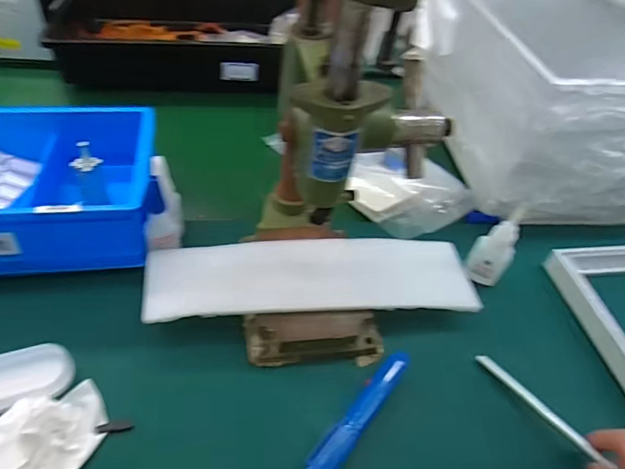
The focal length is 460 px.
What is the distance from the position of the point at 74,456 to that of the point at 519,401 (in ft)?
1.26

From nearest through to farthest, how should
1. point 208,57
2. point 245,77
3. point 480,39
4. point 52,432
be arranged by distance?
point 52,432, point 480,39, point 245,77, point 208,57

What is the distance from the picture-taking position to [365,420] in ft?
1.29

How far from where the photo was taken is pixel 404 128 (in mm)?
360

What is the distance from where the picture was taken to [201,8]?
864 millimetres

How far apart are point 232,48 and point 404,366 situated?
612 millimetres

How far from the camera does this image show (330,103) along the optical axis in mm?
307

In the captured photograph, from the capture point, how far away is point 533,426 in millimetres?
419

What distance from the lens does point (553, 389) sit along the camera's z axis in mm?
478

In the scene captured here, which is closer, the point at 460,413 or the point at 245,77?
the point at 460,413

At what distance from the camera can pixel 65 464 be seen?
34.5 cm

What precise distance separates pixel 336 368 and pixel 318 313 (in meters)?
0.06

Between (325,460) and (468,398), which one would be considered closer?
(325,460)

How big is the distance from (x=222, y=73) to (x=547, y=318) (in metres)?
0.55

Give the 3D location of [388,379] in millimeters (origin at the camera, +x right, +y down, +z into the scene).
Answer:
(66, 130, 420)

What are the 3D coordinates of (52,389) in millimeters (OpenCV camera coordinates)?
(-223, 132, 374)

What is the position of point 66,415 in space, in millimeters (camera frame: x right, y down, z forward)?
(-208, 152, 369)

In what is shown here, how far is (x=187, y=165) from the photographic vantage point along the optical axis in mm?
841

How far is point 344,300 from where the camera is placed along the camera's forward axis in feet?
1.52

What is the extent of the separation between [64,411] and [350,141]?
320 millimetres

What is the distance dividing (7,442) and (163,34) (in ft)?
2.27

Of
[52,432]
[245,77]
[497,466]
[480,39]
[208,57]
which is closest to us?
[52,432]

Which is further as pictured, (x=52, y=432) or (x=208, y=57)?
(x=208, y=57)
